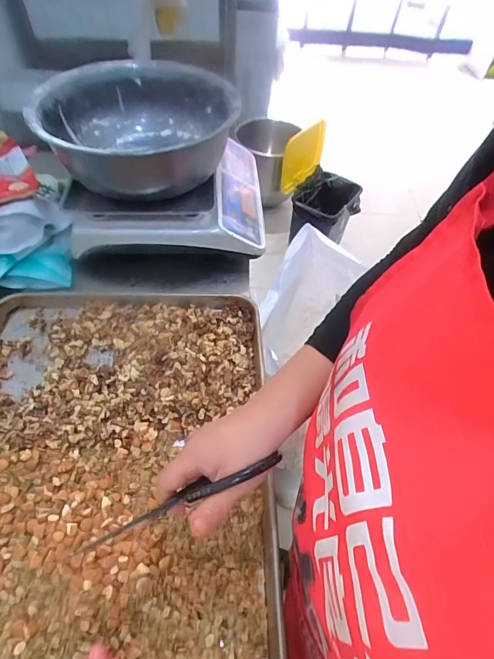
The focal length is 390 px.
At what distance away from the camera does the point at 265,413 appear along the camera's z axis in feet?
1.152

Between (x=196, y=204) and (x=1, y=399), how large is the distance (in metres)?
0.392

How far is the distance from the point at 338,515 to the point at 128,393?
36.9 centimetres

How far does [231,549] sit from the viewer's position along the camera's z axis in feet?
1.397

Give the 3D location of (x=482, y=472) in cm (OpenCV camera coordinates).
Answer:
(9.3, 5.6, 15.2)

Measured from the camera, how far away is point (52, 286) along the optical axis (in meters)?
0.628

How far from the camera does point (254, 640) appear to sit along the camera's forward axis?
38.6cm

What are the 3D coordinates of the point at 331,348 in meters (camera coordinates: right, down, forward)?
(0.089, 0.020, 0.408)

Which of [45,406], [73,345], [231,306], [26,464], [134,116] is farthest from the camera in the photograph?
[134,116]

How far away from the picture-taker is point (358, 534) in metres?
0.189

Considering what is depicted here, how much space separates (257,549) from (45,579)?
22.4cm

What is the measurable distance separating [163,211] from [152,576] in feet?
1.584

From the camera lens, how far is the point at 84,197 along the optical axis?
583 millimetres

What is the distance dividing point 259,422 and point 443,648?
8.49 inches

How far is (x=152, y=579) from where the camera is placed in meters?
0.407

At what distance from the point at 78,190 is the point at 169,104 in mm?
270

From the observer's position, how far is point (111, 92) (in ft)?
2.239

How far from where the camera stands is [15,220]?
568 millimetres

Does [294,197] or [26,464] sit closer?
[26,464]

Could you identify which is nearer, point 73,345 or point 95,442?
point 95,442

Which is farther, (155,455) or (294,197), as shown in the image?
(294,197)

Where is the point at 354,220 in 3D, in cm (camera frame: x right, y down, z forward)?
(57.5, -58.6, 207.1)

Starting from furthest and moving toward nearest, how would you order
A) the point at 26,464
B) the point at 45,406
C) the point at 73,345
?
the point at 73,345, the point at 45,406, the point at 26,464
